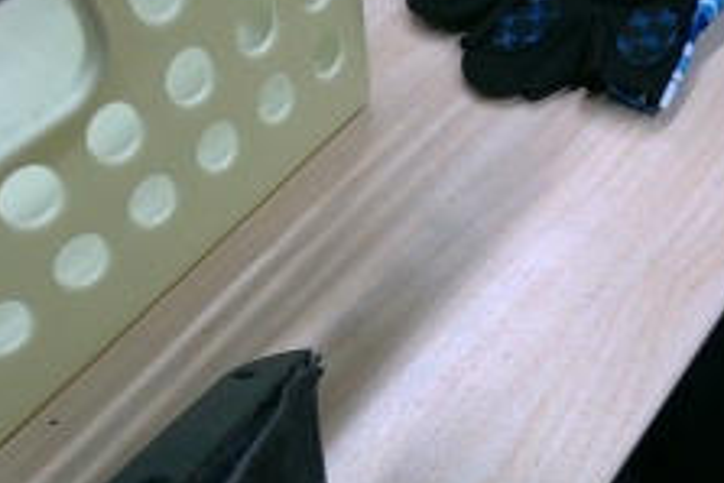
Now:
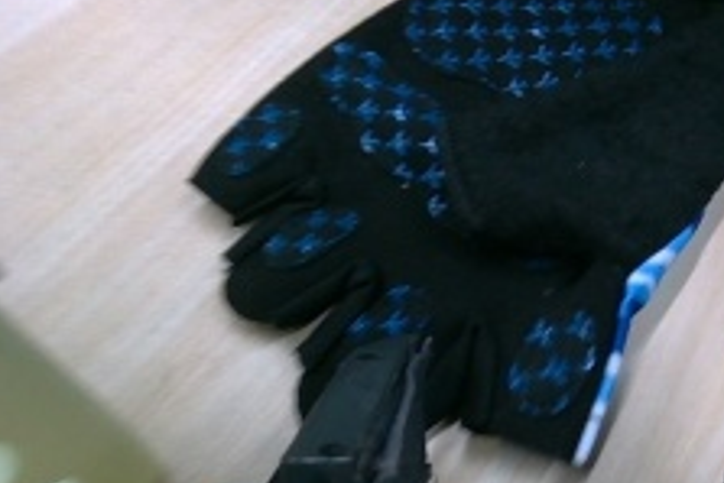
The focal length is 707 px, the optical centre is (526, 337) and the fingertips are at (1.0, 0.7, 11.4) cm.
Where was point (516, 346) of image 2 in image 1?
[622, 25]
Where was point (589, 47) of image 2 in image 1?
out of view
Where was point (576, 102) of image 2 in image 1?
out of view
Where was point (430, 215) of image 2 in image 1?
out of view
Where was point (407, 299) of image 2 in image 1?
[543, 3]
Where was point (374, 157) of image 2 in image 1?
out of view
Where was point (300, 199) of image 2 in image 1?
out of view
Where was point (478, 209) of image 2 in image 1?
out of view
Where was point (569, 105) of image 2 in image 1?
out of view
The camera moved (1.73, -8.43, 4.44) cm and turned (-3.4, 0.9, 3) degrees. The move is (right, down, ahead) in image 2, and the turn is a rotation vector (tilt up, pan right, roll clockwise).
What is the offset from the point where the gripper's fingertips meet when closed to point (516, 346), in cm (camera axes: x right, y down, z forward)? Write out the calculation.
Same point in image 1: (622, 25)
Lens distortion: small
With the camera's turn undone = (622, 25) rotated by (3.4, -0.9, -3) degrees = (595, -30)
Shift in y = -30 - 346 = -376 px
Pixels from centre = -30 - 337 = -367 px
Depth = (focal length · move down - pixels from centre · move ahead) / shift = (707 · (-8.43) - (-367) · 4.44) / (-376) = (-5960.01 - (-1629.48)) / (-376) = -4330.53 / (-376) = 11.5 cm
Right of the camera = (x - centre x) · depth / focal length = (516 - 526) · 11.5 / 707 = -0.2 cm
Down from the camera = (y - centre y) · depth / focal length = (346 - 337) · 11.5 / 707 = 0.1 cm
From the fingertips = (right, down, depth) - fingertips = (-0.2, 0.1, 11.5) - (1.0, 0.7, 11.4) = (-1.2, -0.6, 0.1) cm
Between the fingers? yes
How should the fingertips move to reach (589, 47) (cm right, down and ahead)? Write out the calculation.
Same point in image 1: out of view, so can't triangulate
Depth by eye ≈ 14.7 cm
Right of the camera = (x - centre x) · depth / focal length = (589 - 526) · 14.7 / 707 = 1.3 cm
Down from the camera = (y - centre y) · depth / focal length = (47 - 337) · 14.7 / 707 = -6.0 cm
From the fingertips = (right, down, depth) - fingertips = (1.3, -6.0, 14.7) - (1.0, 0.7, 11.4) = (0.3, -6.7, 3.3) cm
Between the fingers? no
